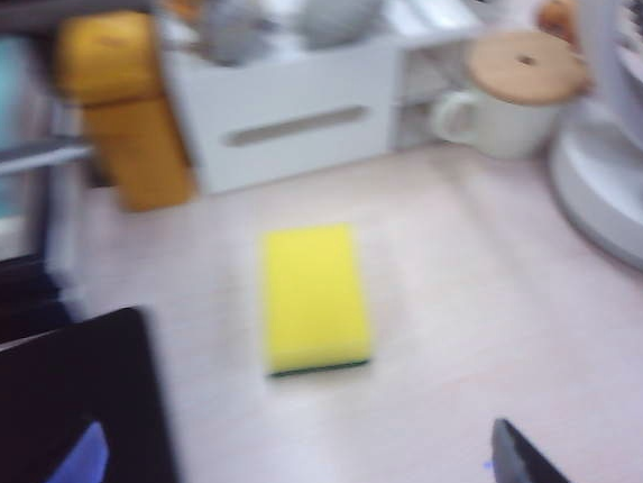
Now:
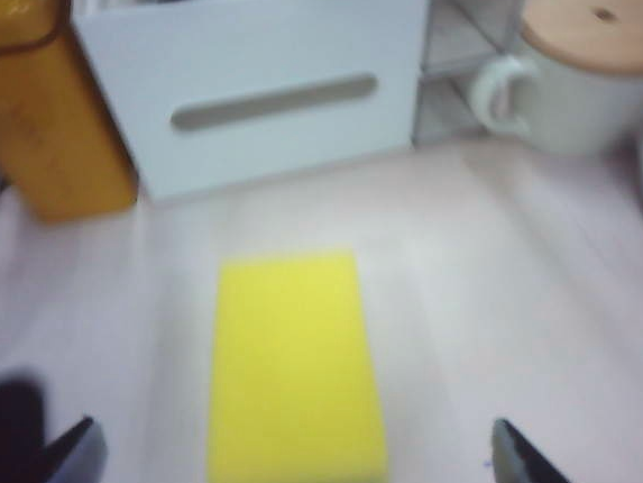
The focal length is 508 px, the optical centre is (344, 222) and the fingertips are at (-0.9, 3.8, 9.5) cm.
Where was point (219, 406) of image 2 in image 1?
[268, 317]
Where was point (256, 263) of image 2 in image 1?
[287, 232]
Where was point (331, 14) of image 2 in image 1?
[336, 68]
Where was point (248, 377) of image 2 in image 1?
[284, 301]
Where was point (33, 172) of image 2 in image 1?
[130, 177]
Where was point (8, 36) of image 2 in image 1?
[126, 92]
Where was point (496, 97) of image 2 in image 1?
[449, 118]
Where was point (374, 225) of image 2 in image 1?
[365, 207]
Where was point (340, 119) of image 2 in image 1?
[340, 135]
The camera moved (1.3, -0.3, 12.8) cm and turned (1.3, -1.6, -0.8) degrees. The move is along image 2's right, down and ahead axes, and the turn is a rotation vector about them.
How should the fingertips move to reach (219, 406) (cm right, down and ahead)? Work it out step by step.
In image 1: (268, 317)
Lens distortion: small
Without the rotation = (268, 317) rotated by (-1.3, 1.6, 0.8) degrees = (281, 328)
Shift in y = 328 − 406 = -78 px
Pixels from centre = 328 − 222 = 106 px
Depth = (focal length × move down − pixels from centre × move ahead) / shift = (508 × (-0.3) − 106 × 12.8) / (-78) = (-152.4 − 1356.8) / (-78) = -1509.2 / (-78) = 19.3 cm
Right of the camera = (x − centre x) × depth / focal length = (219 − 344) × 19.3 / 508 = -4.7 cm
Down from the camera = (y − centre y) × depth / focal length = (406 − 222) × 19.3 / 508 = 7.0 cm
From the fingertips = (right, down, depth) − fingertips = (-4.7, 7.0, 19.3) − (-0.9, 3.8, 9.5) = (-3.8, 3.2, 9.8) cm
If I closed now, would that point be between the fingertips? no
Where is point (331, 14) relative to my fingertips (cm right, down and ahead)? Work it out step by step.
In image 1: (336, 68)
Lens distortion: small
Without the rotation = (336, 68) rotated by (-1.3, 1.6, 0.8) degrees = (352, 81)
Shift in y = 81 − 14 = 67 px
Pixels from centre = 81 − 222 = -141 px
Depth = (focal length × move down − pixels from centre × move ahead) / shift = (508 × (-0.3) − (-141) × 12.8) / 67 = (-152.4 − (-1804.8)) / 67 = 1652.4 / 67 = 24.7 cm
Right of the camera = (x − centre x) × depth / focal length = (331 − 344) × 24.7 / 508 = -0.6 cm
Down from the camera = (y − centre y) × depth / focal length = (14 − 222) × 24.7 / 508 = -10.1 cm
From the fingertips = (right, down, depth) − fingertips = (-0.6, -10.1, 24.7) − (-0.9, 3.8, 9.5) = (0.3, -13.9, 15.2) cm
If I closed now, would that point be between the fingertips? no
